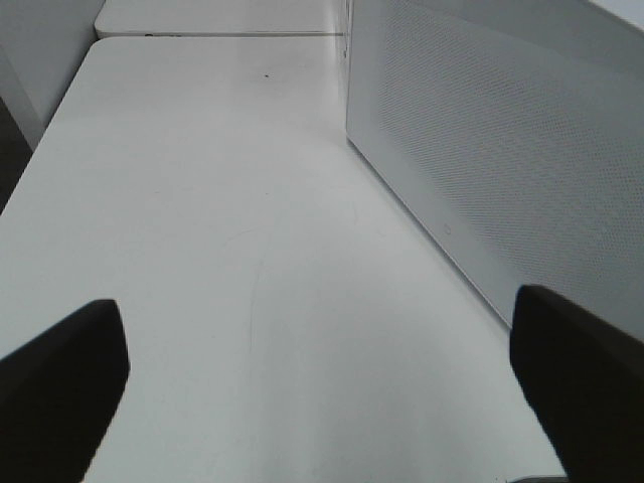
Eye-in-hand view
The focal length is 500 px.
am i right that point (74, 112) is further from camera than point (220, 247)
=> Yes.
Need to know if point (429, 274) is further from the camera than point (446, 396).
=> Yes.
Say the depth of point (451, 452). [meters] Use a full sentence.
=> The z-distance from the camera to point (451, 452) is 0.337 meters.
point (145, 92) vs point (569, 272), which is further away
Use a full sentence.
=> Of the two, point (145, 92) and point (569, 272), the farther is point (145, 92).
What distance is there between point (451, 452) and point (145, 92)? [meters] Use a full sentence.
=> As the crow flies, point (451, 452) to point (145, 92) is 0.514 meters.
